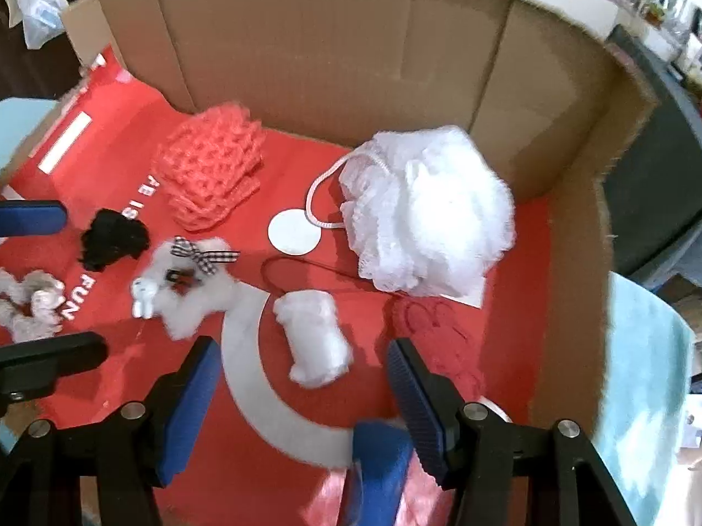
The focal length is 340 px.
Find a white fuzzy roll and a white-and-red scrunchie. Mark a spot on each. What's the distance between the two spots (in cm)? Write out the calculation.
White fuzzy roll: pixel (313, 341), depth ≈ 15.3 cm
White-and-red scrunchie: pixel (21, 305), depth ≈ 16.8 cm
Difference across the image ≈ 19.2 cm
Depth difference = 16.8 − 15.3 = 1.5 cm
Total distance = √(difference across the image² + depth difference²) = √(19.2² + 1.5²) = 19.3 cm
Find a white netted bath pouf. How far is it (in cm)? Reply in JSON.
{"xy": [431, 214], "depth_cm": 13.8}
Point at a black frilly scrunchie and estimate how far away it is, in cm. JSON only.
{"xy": [114, 239], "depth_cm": 18.0}
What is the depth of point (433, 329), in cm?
14.5
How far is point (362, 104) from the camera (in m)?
0.192
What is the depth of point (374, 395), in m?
0.158
